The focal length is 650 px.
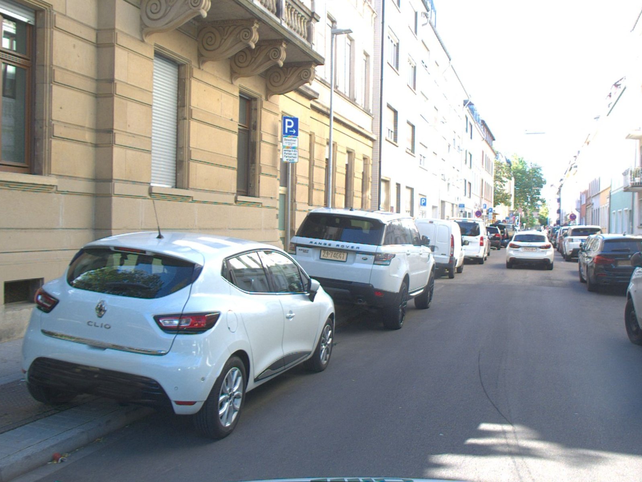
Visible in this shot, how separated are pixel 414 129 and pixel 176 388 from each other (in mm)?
30845

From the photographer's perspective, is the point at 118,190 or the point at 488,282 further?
the point at 488,282

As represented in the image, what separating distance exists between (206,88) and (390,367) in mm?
6404

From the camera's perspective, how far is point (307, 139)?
58.0 ft

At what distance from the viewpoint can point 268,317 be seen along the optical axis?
5605mm

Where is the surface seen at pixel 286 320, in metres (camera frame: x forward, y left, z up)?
(6.01, 0.32, -0.70)

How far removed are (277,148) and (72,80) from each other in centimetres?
656

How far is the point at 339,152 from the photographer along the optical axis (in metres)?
22.0

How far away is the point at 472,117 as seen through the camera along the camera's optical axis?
62.2m

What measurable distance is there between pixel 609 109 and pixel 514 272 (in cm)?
3133

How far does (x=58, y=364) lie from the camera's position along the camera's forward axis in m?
4.74

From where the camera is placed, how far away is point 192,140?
11.3 metres

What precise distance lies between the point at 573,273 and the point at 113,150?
60.9 ft

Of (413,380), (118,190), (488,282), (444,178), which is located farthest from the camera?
(444,178)

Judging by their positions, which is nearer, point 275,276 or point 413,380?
point 275,276

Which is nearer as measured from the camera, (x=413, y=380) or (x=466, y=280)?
(x=413, y=380)

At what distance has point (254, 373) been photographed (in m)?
5.40

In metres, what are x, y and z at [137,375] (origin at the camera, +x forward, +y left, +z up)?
(4.65, 1.31, -0.91)

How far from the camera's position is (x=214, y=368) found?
469cm

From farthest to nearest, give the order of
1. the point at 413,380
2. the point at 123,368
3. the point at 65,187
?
the point at 65,187
the point at 413,380
the point at 123,368

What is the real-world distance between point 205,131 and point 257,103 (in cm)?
260

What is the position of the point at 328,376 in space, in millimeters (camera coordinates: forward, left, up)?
(7161, -80, -1420)

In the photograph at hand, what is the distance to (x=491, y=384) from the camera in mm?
6739
